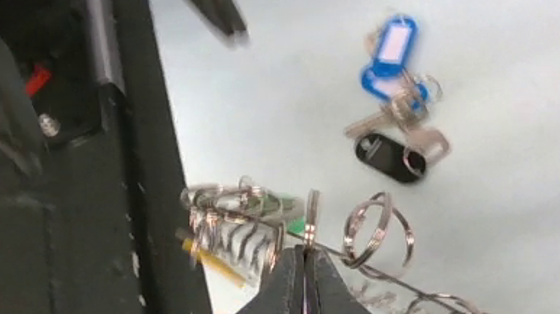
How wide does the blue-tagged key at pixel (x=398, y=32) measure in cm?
2.5 cm

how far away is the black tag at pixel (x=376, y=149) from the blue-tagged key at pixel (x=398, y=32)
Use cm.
8.7 cm

